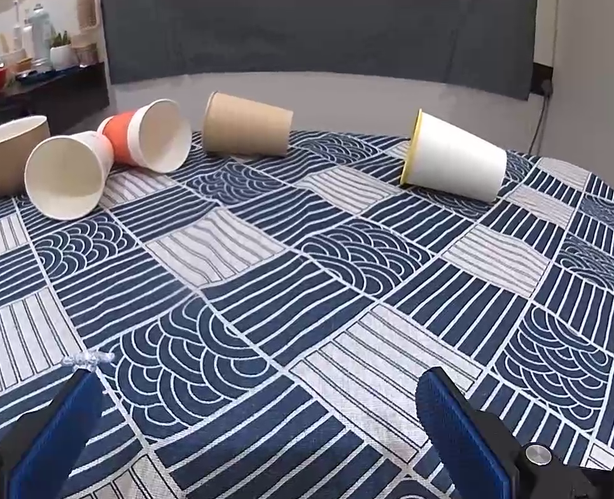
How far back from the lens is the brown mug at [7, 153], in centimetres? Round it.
Around 30 cm.

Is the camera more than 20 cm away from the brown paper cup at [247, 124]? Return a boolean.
True

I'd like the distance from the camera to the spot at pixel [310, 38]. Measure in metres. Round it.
0.87 m, roughly.

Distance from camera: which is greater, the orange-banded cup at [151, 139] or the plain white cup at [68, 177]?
I think the orange-banded cup.

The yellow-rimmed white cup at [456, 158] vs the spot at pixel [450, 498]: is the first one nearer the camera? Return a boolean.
False

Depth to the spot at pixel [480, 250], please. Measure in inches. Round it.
Close to 11 in.

